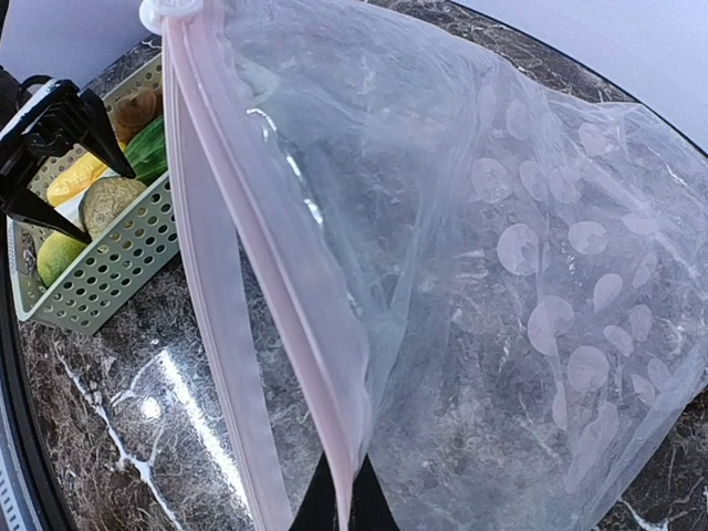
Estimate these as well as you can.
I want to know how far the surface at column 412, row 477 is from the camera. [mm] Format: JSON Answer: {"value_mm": 215}
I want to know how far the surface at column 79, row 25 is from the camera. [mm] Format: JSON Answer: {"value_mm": 492}
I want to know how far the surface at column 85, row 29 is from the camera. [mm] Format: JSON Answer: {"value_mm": 505}
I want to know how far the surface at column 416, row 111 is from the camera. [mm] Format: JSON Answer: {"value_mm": 329}
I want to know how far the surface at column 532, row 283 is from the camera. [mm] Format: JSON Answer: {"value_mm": 252}
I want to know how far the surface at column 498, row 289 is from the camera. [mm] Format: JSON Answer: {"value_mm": 255}
